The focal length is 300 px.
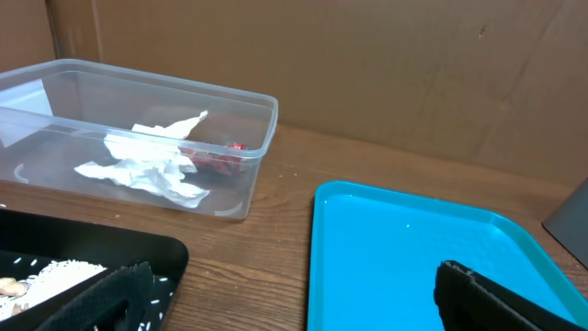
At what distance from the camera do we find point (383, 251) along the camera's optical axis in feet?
1.14

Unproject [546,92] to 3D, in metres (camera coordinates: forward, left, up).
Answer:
(0.540, -0.458, 0.136)

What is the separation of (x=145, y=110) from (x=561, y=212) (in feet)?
2.09

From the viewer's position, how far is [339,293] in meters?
0.29

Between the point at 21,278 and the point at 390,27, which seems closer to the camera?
the point at 21,278

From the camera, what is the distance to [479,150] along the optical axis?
0.61 m

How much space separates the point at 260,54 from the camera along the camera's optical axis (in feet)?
1.82

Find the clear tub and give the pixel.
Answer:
[248, 138]

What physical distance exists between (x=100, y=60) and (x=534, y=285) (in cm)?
79.6

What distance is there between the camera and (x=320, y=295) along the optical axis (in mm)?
280

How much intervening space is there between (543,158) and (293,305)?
2.054 feet

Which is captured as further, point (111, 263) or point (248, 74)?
point (248, 74)

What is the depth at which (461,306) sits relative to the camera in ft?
0.27

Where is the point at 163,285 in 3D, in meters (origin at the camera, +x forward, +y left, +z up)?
(0.259, 0.115, -0.104)

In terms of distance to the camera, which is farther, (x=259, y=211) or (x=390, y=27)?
(x=390, y=27)

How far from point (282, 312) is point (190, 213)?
156mm

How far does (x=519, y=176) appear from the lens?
616mm

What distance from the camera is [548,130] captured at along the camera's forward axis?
57.5 cm
